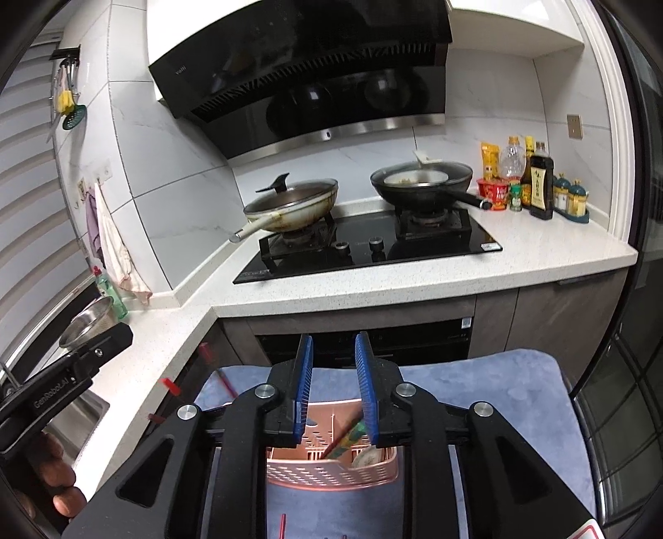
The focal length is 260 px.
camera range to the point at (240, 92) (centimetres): 64.7
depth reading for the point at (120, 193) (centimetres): 51.0
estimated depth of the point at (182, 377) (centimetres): 49.7
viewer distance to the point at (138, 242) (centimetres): 58.8
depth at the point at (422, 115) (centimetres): 74.7
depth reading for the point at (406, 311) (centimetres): 57.4
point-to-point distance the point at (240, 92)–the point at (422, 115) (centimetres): 63.6
